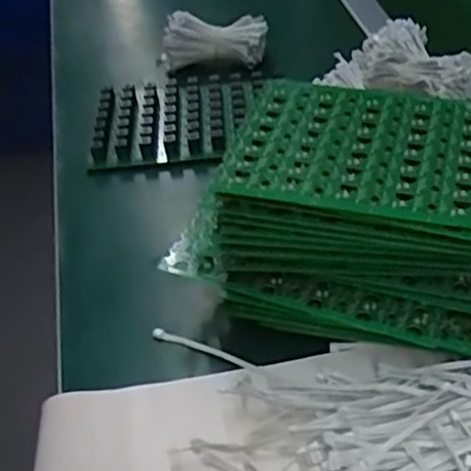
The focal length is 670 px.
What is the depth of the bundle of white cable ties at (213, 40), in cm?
67.2
